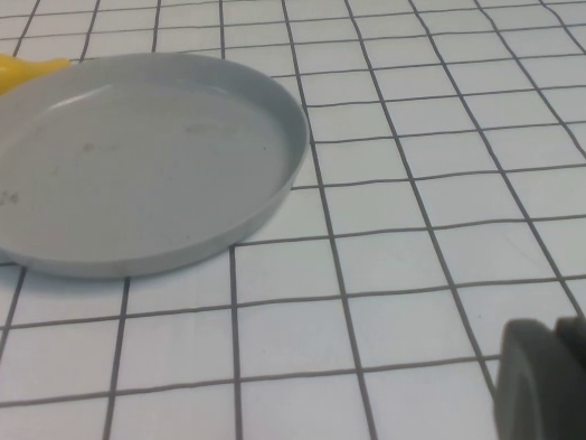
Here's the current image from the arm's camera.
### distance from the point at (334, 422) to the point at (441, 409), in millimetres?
Approximately 41 millimetres.

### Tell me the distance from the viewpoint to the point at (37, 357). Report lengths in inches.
Approximately 11.0 inches.

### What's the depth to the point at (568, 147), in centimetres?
Approximately 38.6 centimetres.

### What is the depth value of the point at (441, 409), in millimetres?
Approximately 256 millimetres.

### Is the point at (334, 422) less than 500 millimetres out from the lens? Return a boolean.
True

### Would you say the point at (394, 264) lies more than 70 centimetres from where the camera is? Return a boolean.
False

